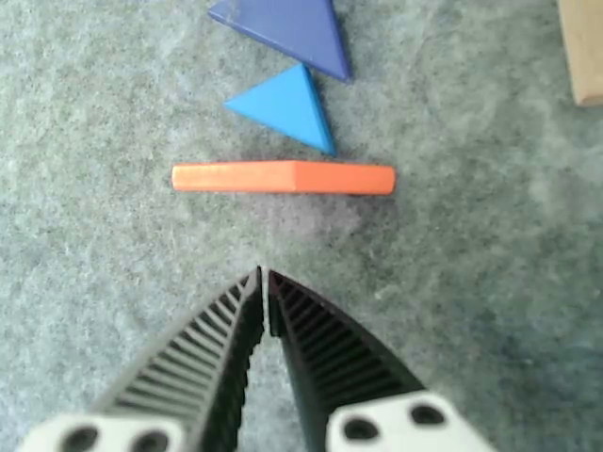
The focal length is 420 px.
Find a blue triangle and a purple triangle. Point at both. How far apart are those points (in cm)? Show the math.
Blue triangle: at (285, 106), depth ≈ 16.5 cm
Purple triangle: at (282, 25), depth ≈ 16.7 cm
Offset across the image ≈ 3.2 cm
Depth offset = 16.7 − 16.5 = 0.2 cm
Straight-line distance = √(offset across the image² + depth offset²) = √(3.2² + 0.2²) = 3.2 cm
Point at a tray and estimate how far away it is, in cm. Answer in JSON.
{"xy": [584, 47], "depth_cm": 12.6}
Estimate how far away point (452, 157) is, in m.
0.151
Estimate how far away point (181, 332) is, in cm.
10.4
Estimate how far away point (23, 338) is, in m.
0.224
